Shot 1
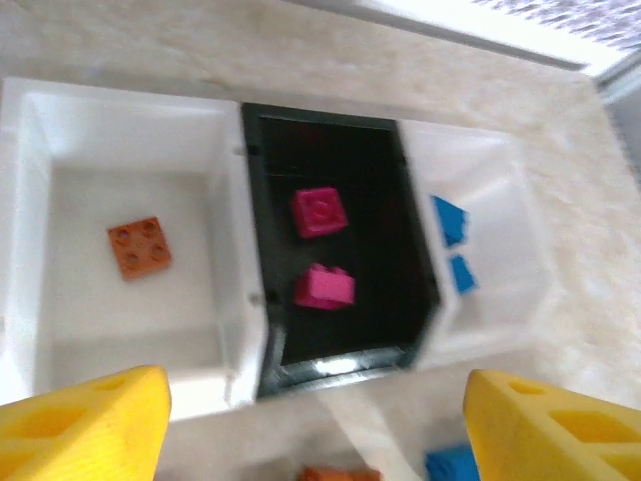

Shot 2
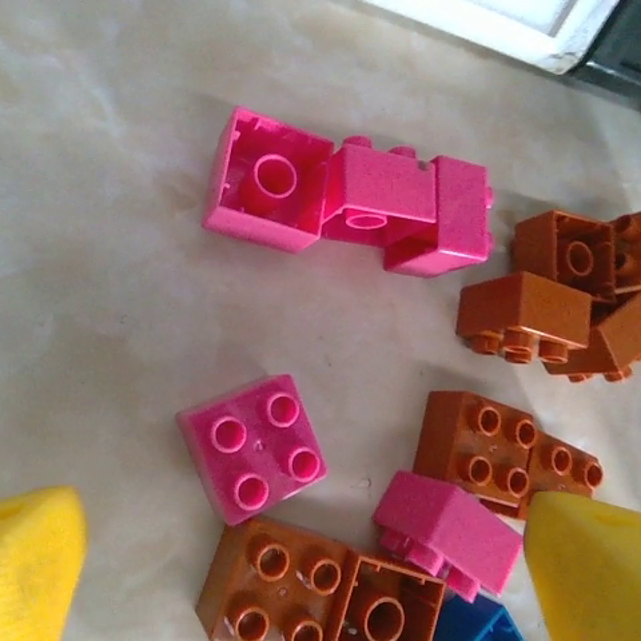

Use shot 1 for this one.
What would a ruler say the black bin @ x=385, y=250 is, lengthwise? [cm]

Roughly 18.3 cm at its longest.

